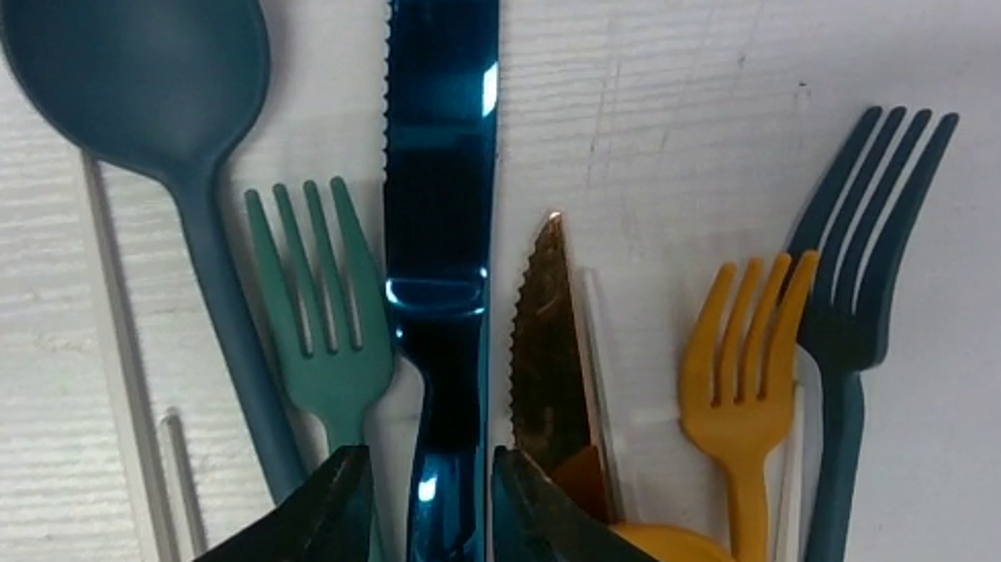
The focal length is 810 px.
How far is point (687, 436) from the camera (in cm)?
16.7
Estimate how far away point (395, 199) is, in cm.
14.5
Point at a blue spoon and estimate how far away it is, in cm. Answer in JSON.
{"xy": [129, 17], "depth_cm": 12.1}
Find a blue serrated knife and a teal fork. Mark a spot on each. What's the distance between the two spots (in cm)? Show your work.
Blue serrated knife: at (442, 115), depth ≈ 14.0 cm
Teal fork: at (334, 346), depth ≈ 15.6 cm
Difference across the image ≈ 4.5 cm
Depth difference = 15.6 - 14.0 = 1.6 cm
Total distance = √(difference across the image² + depth difference²) = √(4.5² + 1.6²) = 4.8 cm
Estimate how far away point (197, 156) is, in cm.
13.8
